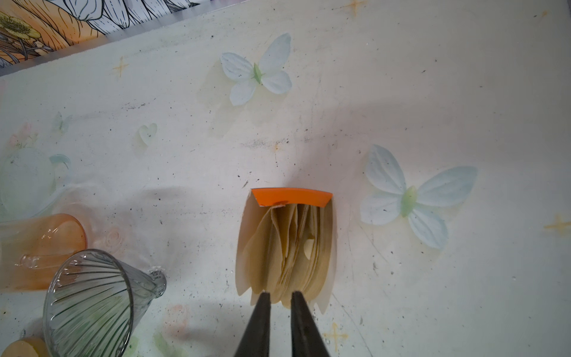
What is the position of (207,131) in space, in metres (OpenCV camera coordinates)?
(-0.104, -0.076, 0.285)

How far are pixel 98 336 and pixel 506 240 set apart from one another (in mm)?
425

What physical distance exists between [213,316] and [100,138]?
12.80 inches

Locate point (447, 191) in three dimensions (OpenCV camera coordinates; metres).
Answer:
(0.173, 0.003, 0.207)

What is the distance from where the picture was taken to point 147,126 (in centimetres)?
31.2

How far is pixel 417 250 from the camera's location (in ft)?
0.68

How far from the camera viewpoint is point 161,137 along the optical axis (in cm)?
30.3

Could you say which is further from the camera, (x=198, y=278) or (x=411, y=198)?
(x=198, y=278)

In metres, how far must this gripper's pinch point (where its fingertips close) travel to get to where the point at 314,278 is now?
0.07

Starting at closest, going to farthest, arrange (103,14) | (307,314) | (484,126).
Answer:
1. (307,314)
2. (484,126)
3. (103,14)

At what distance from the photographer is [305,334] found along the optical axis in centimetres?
6.5

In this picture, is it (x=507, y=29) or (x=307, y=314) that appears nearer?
(x=307, y=314)

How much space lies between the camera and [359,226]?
222mm

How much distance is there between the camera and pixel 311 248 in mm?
147

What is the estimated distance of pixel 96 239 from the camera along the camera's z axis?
12.09 inches

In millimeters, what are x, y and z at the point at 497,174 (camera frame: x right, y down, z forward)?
(217, -14, 199)

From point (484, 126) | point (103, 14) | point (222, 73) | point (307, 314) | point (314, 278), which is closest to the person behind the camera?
point (307, 314)

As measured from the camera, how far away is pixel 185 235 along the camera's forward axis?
0.27 meters

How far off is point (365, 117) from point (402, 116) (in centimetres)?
3.9

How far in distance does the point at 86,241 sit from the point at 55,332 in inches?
5.36

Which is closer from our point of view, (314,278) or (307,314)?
(307,314)

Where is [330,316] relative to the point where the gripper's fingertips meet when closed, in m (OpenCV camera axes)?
(0.056, 0.080, 0.123)

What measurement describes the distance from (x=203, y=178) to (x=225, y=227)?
71 millimetres

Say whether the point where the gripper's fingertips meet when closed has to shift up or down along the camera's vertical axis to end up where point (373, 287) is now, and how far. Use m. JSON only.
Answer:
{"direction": "down", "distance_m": 0.047}

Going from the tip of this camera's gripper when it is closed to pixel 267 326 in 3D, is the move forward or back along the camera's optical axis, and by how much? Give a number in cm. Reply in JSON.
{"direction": "back", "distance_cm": 2.3}

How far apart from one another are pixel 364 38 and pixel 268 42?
0.13 metres

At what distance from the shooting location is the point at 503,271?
0.616 ft
